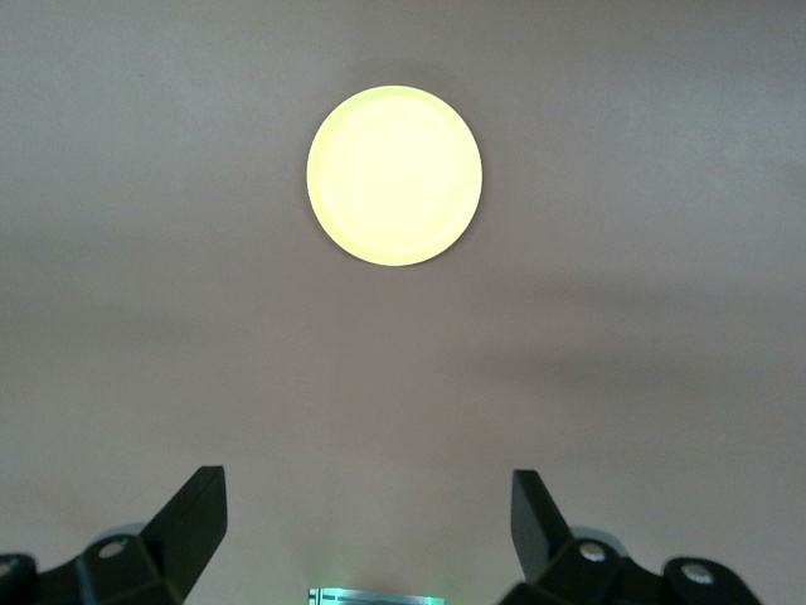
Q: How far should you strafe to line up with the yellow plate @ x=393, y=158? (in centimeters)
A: Right 0.1 centimeters.
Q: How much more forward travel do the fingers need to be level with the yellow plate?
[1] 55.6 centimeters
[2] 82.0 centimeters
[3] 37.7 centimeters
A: [3] 37.7 centimeters
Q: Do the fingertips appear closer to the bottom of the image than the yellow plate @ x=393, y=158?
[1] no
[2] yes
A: [2] yes
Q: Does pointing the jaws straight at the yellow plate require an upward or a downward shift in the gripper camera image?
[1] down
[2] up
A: [2] up
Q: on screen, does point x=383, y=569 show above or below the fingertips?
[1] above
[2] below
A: [2] below
